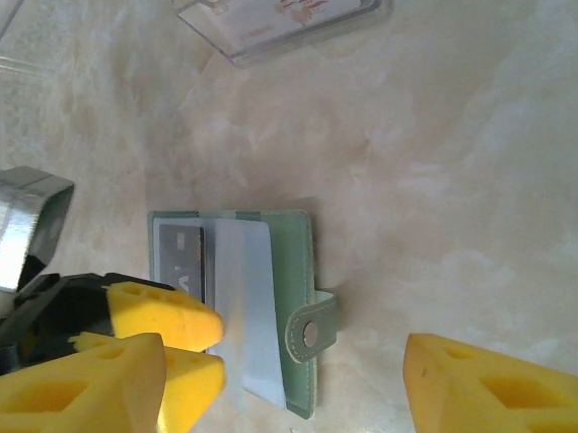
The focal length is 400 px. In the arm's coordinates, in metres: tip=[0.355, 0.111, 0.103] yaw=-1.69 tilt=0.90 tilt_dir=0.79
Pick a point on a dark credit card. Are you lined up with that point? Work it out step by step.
Dark credit card: at (182, 257)
Going straight down, the gripper lands at: (445, 299)
Offset right in the image ≈ -0.167 m
Offset up in the image ≈ 0.009 m
Image right, in the arm's axes = (cos(yaw), sin(yaw)) = (cos(-1.69), sin(-1.69)) = (-0.119, -0.993)
Image up, in the arm's axes = (-sin(yaw), cos(yaw)) = (0.993, -0.119)
Move = offset right × image right + offset up × image up = -0.167 × (-0.119, -0.993) + 0.009 × (0.993, -0.119) = (0.029, 0.165) m
Target = tip + move = (0.355, 0.111) + (0.029, 0.165) = (0.384, 0.276) m
Distance to move = √(0.029² + 0.165²) = 0.168 m
Lined up (within 0.02 m)? 0.168 ≥ 0.02, so no
